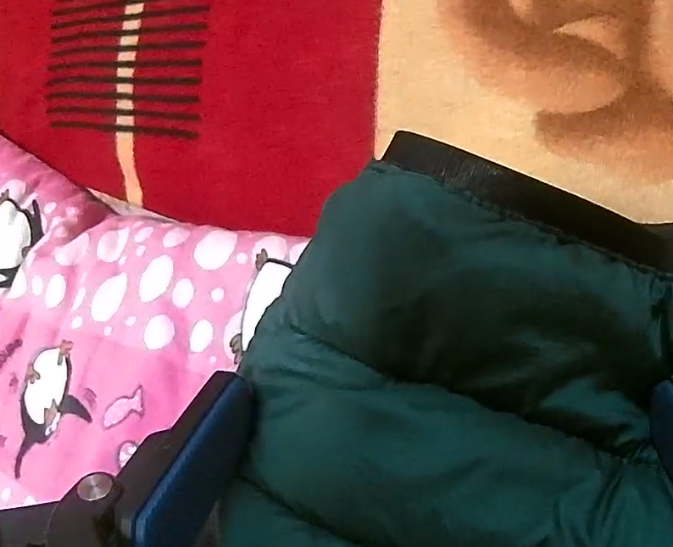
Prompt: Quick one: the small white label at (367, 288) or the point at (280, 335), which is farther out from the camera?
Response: no small white label in this image

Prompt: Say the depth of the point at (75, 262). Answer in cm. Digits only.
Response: 23.1

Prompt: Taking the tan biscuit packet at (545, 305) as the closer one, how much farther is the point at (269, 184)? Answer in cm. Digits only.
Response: tan biscuit packet not visible

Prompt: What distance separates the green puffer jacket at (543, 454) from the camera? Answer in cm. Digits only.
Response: 10.1

